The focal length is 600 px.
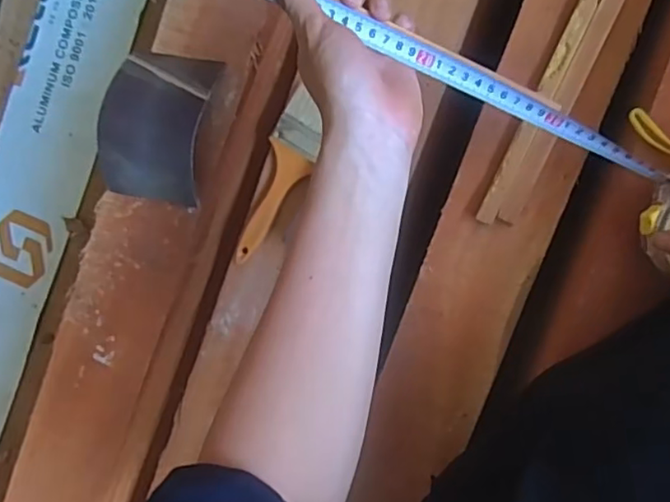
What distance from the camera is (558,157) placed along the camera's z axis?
51.7cm

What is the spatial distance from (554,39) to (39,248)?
0.83 meters

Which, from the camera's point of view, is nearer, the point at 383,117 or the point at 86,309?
the point at 383,117

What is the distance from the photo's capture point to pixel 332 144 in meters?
0.36

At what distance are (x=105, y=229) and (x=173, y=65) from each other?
0.18 metres

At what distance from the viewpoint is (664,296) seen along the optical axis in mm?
417

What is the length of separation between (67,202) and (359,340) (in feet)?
2.55

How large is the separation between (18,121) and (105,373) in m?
0.56

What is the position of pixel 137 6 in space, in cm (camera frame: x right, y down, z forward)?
(-30.3, -37.8, 95.8)

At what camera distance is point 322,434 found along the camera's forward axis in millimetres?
332

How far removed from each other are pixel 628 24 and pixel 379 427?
421mm

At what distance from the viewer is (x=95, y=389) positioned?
636 mm

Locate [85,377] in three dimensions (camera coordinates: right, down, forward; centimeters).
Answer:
(-25.3, 12.9, 64.1)

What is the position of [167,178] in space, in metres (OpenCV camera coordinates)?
(-0.156, -0.068, 0.581)

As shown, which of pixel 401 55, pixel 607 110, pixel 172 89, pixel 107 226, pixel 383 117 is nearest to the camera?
pixel 383 117

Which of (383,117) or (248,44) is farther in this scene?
(248,44)

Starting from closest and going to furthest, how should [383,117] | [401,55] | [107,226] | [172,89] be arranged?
1. [383,117]
2. [401,55]
3. [172,89]
4. [107,226]

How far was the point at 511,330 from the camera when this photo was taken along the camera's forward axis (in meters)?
0.54

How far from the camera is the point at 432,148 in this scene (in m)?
0.59

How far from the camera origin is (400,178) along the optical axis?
362 mm

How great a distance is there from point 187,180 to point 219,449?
316 mm

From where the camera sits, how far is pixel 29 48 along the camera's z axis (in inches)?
39.01

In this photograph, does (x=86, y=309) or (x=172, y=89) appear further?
(x=86, y=309)
